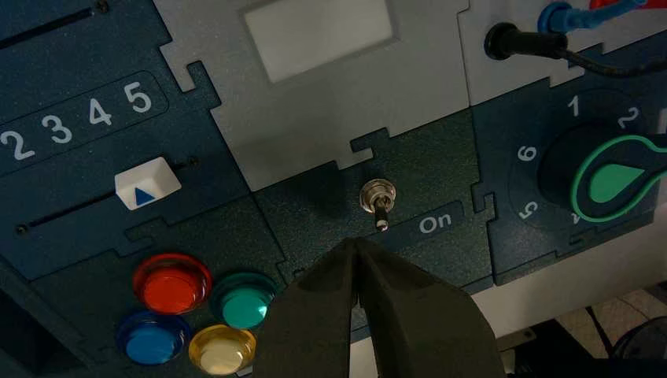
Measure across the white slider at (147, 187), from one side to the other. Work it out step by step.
Physical size ≈ 1.5 cm
Opposite edges: (138, 165), (154, 202)
Size in pixels = √((154 − 138)² + (202 − 165)²) = 40 px
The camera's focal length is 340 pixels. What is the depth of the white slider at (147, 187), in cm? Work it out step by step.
Depth = focal length × physical size / size in pixels = 340 × 1.5 / 40 = 12.8 cm
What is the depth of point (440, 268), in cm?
18.0
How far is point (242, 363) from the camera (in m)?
0.173
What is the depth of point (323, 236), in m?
0.158
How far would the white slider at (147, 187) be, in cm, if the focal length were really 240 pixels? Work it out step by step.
Depth = focal length × physical size / size in pixels = 240 × 1.5 / 40 = 9.0 cm
